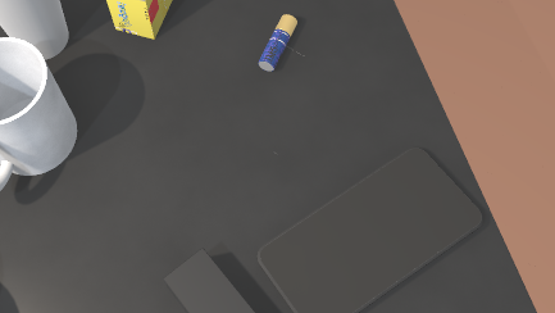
Say which is nearer to the lens: the spot at pixel (435, 1) or the battery at (277, 42). the battery at (277, 42)
Which is nearer in depth, the spot at pixel (542, 130) or the spot at pixel (308, 298)? the spot at pixel (308, 298)
Please estimate how far the mug at (1, 94) lies from the battery at (277, 42). roughly 9 inches
I need the actual distance from the spot at pixel (542, 130) to the spot at pixel (350, 211), not the on-screen one. roughly 39 inches
i need the depth for the mug at (1, 94) roughly 20 inches
Depth reading at the spot at pixel (350, 211)? roughly 19 inches
Depth reading at the spot at pixel (447, 191)? roughly 20 inches
